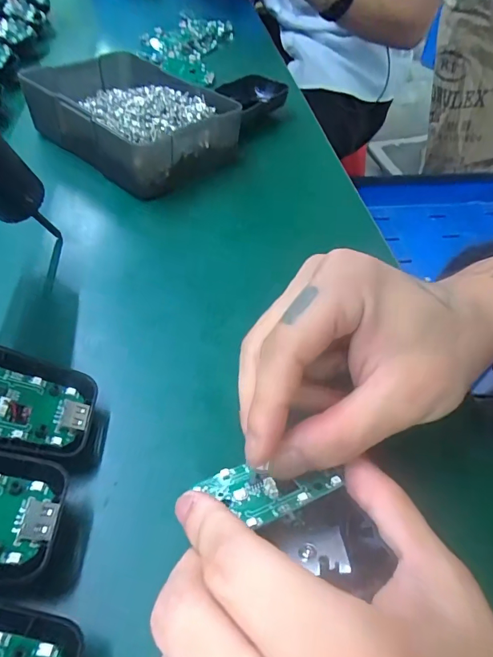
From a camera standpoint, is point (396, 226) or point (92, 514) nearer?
point (92, 514)

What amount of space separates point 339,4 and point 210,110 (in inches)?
18.56

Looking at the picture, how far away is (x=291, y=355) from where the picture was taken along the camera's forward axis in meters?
0.157

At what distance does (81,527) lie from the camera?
0.581 ft

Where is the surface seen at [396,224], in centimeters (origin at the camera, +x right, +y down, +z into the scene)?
(33.5, -23.3, 94.5)

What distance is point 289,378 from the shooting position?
157 millimetres

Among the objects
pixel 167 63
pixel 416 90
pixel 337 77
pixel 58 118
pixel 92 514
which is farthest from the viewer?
pixel 416 90

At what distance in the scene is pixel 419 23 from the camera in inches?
29.43

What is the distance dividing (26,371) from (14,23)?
0.515 meters

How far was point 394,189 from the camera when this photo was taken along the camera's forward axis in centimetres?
96.6

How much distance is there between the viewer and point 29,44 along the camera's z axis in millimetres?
505

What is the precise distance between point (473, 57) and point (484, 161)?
12.03 inches

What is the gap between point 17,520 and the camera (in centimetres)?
15.7

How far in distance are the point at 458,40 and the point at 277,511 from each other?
4.146 feet

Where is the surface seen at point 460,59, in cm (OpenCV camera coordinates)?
(54.2, -68.2, 107.0)

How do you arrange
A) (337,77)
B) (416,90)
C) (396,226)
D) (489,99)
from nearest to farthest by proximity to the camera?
1. (337,77)
2. (396,226)
3. (489,99)
4. (416,90)

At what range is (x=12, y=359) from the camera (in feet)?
0.628

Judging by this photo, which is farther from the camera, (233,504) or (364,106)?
(364,106)

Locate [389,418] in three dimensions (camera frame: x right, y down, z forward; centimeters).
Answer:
(5.4, 3.4, 16.0)

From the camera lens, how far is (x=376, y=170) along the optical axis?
62.22 inches

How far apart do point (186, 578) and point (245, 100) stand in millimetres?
457

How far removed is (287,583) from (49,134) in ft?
1.280

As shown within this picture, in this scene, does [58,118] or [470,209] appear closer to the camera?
[58,118]
